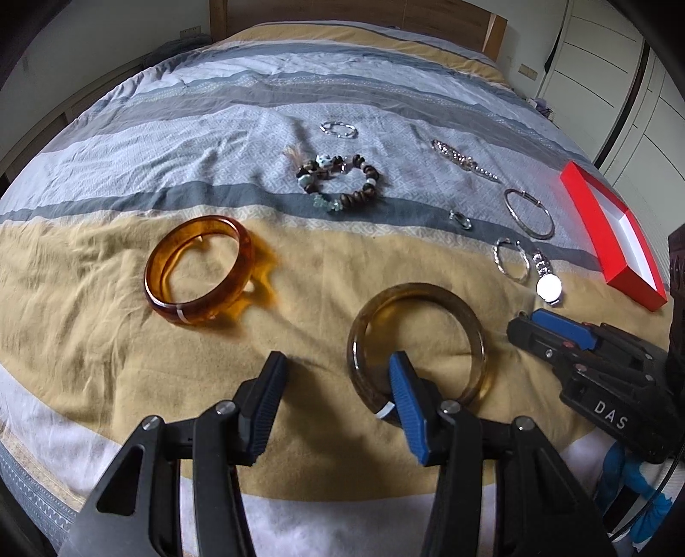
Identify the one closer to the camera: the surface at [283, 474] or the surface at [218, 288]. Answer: the surface at [283, 474]
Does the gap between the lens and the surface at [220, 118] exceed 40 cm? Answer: no
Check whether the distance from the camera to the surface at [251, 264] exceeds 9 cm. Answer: yes
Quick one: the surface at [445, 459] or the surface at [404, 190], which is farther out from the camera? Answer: the surface at [404, 190]
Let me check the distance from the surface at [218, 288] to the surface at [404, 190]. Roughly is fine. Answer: 15 cm
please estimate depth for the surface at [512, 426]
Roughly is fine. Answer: 6 cm
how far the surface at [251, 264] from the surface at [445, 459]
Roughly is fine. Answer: 13 cm
